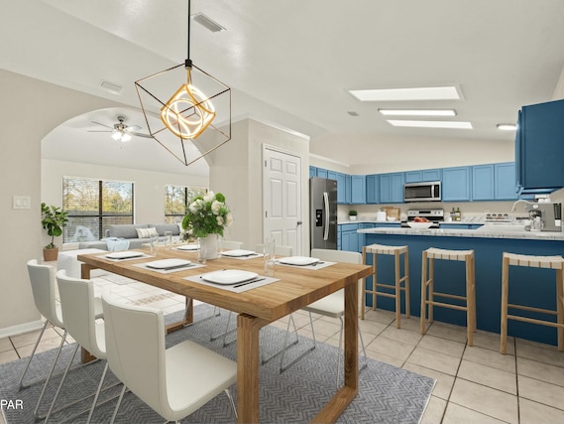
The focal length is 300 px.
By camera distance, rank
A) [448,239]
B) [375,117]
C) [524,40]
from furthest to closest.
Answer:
[375,117], [448,239], [524,40]

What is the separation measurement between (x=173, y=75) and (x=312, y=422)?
3.33 metres

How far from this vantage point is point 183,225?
2.05m

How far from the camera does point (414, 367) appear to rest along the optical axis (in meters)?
2.14

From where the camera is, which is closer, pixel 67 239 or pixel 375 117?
pixel 375 117

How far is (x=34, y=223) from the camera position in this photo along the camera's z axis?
2.82m

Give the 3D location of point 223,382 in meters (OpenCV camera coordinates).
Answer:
(-0.23, 0.67, 1.18)

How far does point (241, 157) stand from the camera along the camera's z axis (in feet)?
14.0

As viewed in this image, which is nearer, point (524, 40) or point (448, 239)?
point (524, 40)

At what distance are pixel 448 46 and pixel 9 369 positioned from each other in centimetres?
382

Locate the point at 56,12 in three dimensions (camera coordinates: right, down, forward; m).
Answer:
(-1.72, -1.52, 2.23)

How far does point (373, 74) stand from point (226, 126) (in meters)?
2.47

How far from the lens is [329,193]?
5947 millimetres

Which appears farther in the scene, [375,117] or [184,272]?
[375,117]

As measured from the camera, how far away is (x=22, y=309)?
273 cm

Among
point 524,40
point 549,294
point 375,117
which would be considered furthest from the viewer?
point 375,117

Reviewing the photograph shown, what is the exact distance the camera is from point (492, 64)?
2.40 m

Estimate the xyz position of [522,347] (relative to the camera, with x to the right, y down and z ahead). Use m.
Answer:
(1.91, 1.07, 2.48)

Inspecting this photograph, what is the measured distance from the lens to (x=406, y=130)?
16.6 ft

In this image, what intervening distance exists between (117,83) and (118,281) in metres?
3.02

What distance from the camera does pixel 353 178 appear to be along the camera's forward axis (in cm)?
746

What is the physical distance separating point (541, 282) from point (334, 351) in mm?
1792

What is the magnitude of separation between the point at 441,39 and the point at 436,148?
435 centimetres
